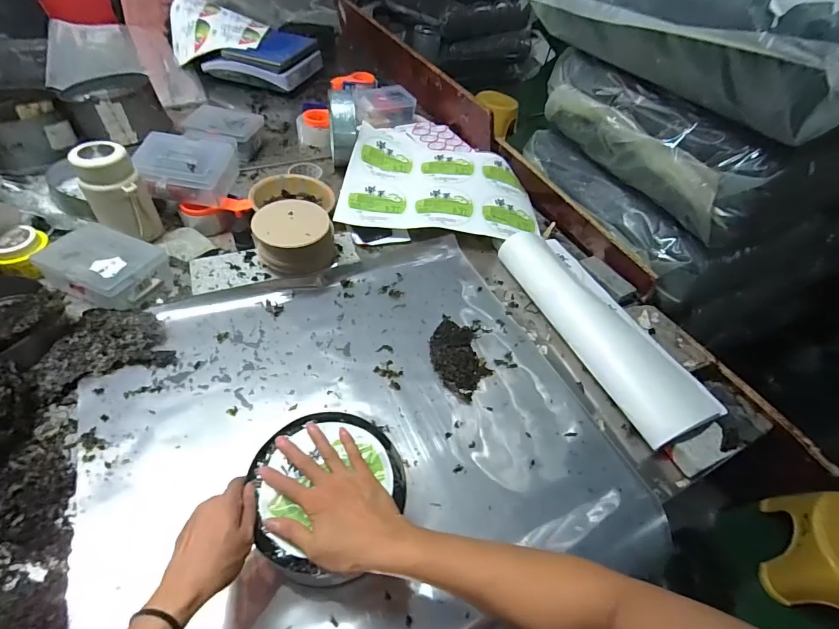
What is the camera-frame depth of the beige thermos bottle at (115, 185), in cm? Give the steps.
Edge pixels: (94, 140), (147, 242)
Actual span across the view ≈ 21.8 cm
Apparent span = √((147 - 94)² + (242 - 140)²) = 115 px
Focal length ≈ 410 px
Depth = focal length · actual span / apparent span = 410 · 21.8 / 115 = 77.7 cm
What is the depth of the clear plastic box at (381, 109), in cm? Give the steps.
Edge pixels: (355, 106), (416, 106)
Actual span across the view ≈ 19.9 cm
Apparent span = 416 - 355 = 61 px
Depth = focal length · actual span / apparent span = 410 · 19.9 / 61 = 133.8 cm
